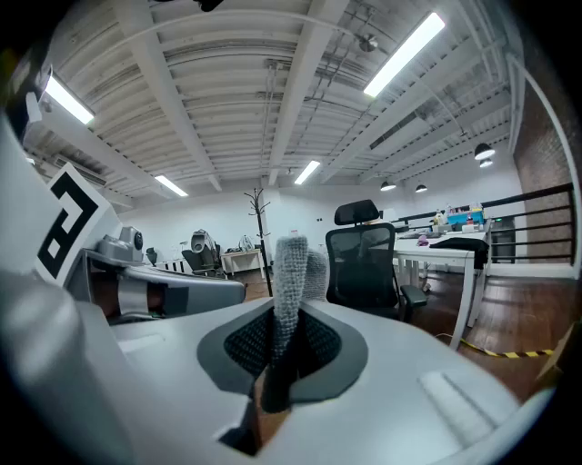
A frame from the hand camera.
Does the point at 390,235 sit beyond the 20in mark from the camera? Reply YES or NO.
YES
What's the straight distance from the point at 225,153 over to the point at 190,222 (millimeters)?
2314mm
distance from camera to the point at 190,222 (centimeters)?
357.3cm
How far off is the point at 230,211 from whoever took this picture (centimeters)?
390.9cm
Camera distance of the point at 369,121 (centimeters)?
215.9cm
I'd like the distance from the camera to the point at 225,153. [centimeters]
264.2cm
